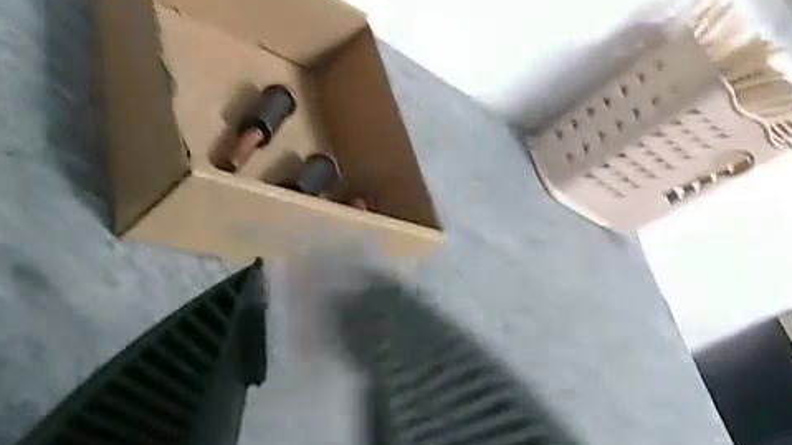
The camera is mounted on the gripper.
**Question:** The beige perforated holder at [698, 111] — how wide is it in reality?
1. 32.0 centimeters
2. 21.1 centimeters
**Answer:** 2

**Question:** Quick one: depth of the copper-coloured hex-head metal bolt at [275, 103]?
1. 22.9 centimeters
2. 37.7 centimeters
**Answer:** 2

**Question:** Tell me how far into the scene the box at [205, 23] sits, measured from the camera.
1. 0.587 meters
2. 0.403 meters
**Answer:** 2

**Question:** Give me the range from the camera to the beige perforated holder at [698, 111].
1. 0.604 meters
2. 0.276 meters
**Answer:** 1

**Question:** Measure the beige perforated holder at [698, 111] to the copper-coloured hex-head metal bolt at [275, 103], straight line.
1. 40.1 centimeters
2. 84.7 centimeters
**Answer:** 1

